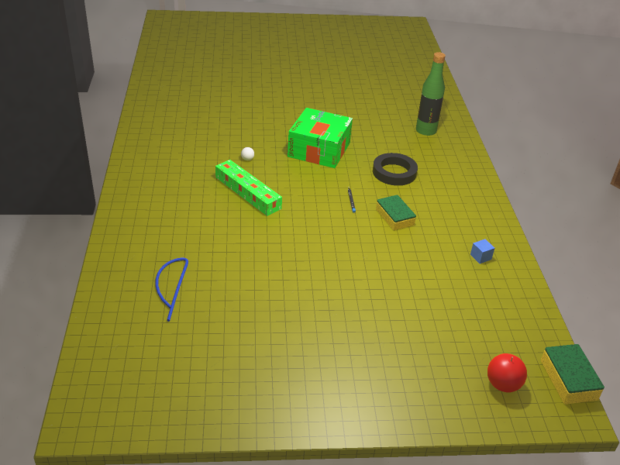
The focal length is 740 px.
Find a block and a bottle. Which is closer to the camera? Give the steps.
Block: pixel (482, 251), depth ≈ 164.7 cm
Bottle: pixel (432, 98), depth ≈ 200.7 cm
Comparison: 164.7 < 200.7
Closer to the camera: block
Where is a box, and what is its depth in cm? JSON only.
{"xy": [319, 137], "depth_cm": 189.1}
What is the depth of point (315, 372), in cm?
139.8
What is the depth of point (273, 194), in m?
1.766
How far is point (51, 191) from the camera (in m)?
2.756
